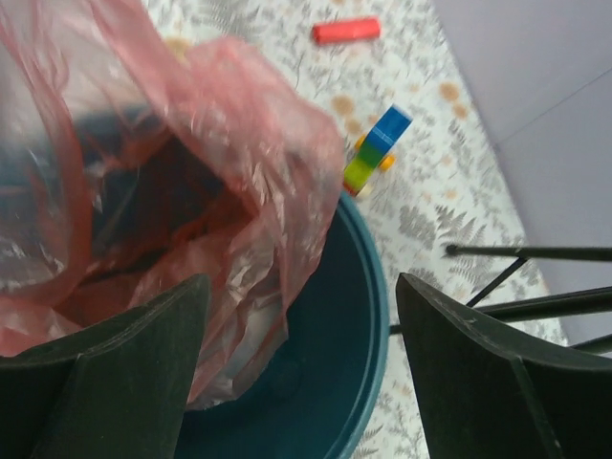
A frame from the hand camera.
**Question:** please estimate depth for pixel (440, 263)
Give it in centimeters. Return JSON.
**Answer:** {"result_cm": 54.8}

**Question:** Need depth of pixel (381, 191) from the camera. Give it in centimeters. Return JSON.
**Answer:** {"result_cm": 56.0}

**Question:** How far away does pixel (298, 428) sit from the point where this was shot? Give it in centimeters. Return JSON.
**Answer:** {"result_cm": 25.0}

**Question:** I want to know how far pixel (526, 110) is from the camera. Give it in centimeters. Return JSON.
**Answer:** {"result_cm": 56.6}

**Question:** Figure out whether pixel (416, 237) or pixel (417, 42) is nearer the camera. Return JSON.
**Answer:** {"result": "pixel (416, 237)"}

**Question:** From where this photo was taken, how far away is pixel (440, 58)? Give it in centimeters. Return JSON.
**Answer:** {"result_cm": 66.5}

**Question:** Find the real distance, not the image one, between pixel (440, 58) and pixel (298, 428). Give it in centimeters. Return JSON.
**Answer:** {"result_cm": 65.5}

